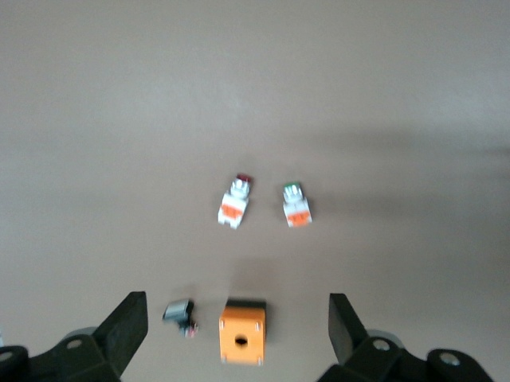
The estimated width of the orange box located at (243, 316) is 74 mm.
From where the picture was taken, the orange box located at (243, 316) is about 502 mm away.
